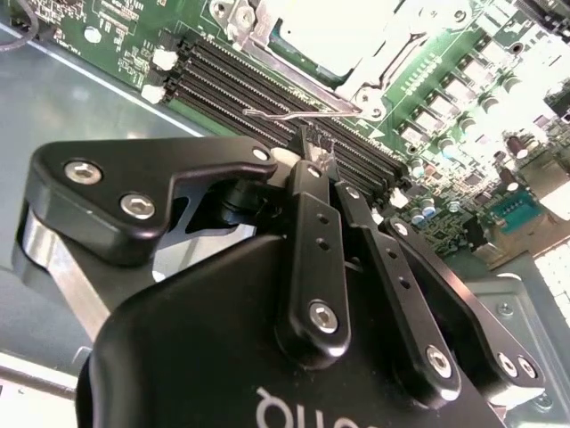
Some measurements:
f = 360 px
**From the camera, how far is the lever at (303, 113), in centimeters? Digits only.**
19.5

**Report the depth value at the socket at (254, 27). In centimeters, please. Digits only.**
16.5

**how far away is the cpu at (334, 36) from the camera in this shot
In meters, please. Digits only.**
0.162

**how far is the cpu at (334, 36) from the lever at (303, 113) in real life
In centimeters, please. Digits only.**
4.4

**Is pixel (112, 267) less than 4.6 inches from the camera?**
yes

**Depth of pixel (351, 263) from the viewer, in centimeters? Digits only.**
10.6

